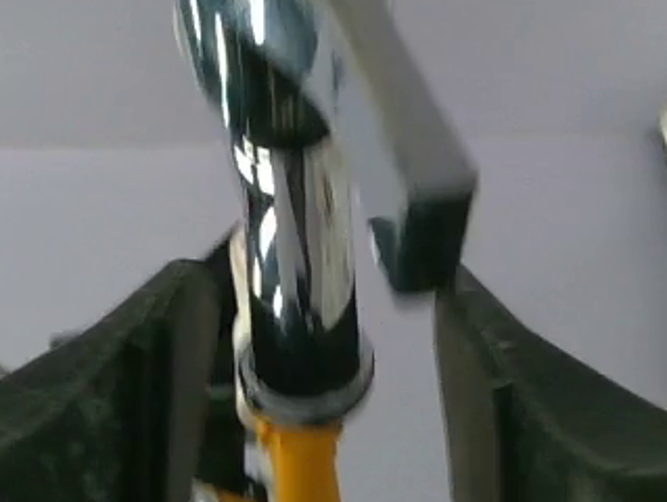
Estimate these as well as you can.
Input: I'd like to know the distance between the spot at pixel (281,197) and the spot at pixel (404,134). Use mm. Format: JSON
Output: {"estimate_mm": 62}
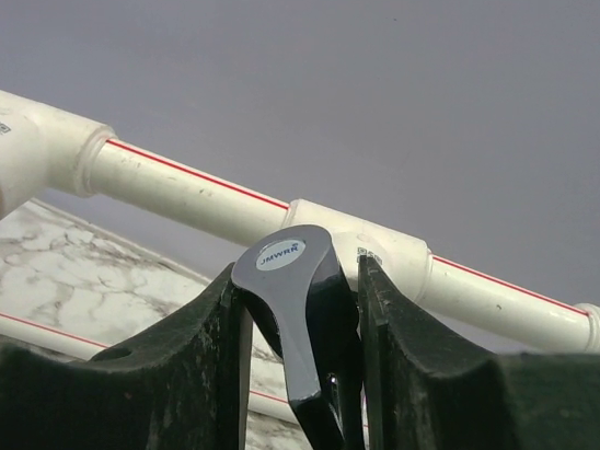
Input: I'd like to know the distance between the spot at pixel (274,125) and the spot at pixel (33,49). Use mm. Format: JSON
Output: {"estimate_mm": 389}
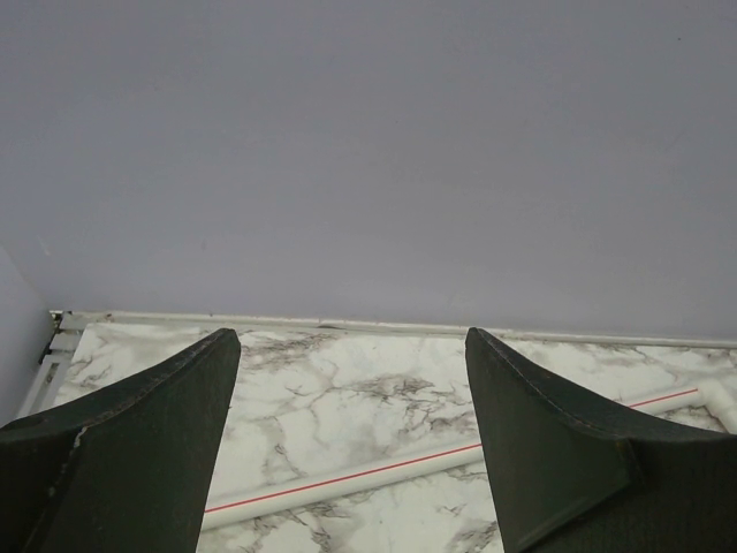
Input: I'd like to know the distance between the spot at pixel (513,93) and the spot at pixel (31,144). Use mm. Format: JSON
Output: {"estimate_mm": 415}
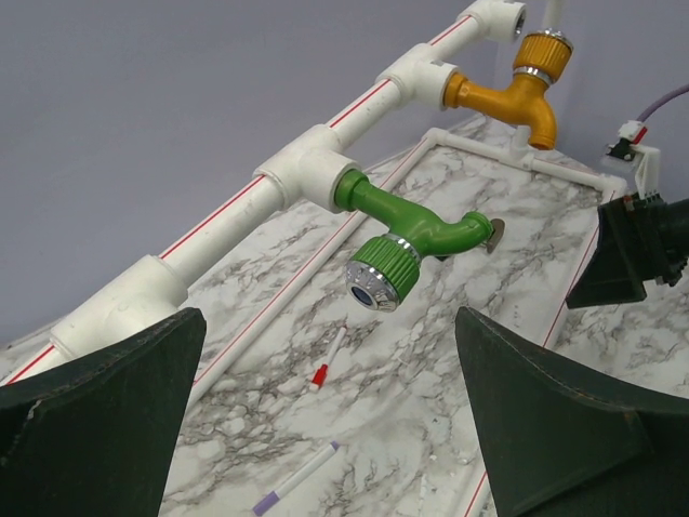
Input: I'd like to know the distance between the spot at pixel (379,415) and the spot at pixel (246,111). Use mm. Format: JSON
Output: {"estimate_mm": 515}
